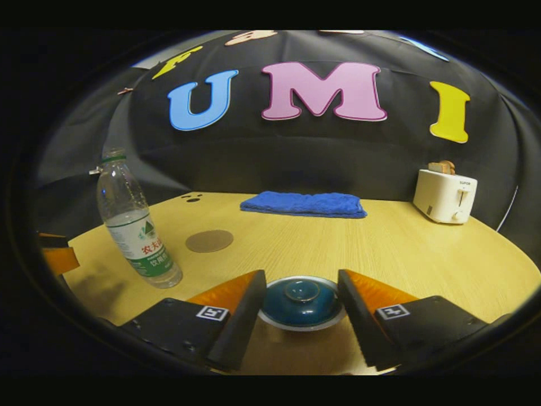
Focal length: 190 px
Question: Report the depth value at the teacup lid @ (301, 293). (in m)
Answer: 0.119 meters.

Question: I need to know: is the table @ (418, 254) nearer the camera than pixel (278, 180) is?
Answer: Yes.

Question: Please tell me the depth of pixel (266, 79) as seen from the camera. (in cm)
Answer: 45.7 centimeters.

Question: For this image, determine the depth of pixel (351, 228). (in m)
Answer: 0.384 meters.

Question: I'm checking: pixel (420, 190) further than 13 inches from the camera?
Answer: Yes.

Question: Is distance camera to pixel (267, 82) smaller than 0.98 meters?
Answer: Yes.

